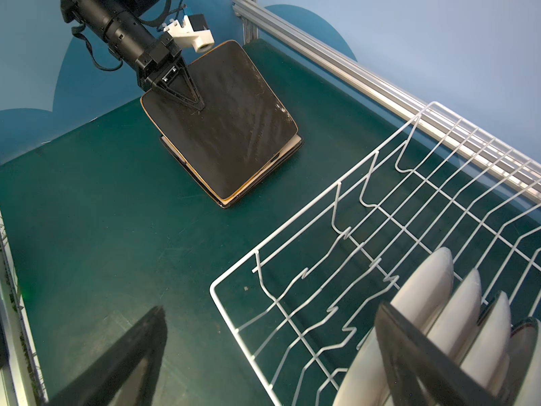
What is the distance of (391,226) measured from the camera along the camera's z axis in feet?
1.286

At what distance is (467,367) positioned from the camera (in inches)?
6.48

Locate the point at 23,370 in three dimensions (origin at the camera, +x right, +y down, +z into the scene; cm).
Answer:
(-32.4, 20.5, 30.9)

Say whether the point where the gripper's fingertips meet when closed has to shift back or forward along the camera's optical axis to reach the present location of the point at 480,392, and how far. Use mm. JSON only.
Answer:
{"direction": "back", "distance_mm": 41}

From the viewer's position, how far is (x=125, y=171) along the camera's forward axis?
1.455ft

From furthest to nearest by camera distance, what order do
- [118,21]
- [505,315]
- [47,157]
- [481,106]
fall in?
[47,157]
[481,106]
[118,21]
[505,315]

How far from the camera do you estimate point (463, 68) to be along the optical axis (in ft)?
1.230

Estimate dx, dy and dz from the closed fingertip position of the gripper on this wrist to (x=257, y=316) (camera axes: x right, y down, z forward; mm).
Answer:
(-16, 108, 241)

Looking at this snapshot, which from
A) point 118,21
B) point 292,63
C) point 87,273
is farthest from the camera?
point 292,63

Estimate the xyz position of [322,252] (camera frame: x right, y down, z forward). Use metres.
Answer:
(0.084, 0.073, 0.378)

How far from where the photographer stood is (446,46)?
0.372 m

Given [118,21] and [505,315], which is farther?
[118,21]

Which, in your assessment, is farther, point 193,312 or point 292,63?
point 292,63

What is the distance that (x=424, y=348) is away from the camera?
0.069 m

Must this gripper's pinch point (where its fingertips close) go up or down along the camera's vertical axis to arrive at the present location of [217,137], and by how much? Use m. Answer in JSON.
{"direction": "up", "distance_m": 0.150}

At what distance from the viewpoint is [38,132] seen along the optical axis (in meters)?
0.499

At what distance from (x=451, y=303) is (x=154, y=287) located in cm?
36.5

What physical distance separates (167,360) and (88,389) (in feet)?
1.012

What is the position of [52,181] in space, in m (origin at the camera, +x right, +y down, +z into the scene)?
(-0.428, -0.041, 0.433)

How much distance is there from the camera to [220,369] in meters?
0.315

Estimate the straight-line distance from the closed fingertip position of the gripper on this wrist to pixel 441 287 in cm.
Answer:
16.0

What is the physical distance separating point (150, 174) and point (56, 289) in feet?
0.719

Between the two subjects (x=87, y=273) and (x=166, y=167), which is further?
(x=166, y=167)

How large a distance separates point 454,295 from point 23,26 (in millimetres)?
725

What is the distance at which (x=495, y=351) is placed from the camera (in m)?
0.169

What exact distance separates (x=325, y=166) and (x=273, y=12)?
0.459 metres

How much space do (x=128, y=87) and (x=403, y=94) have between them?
0.646m
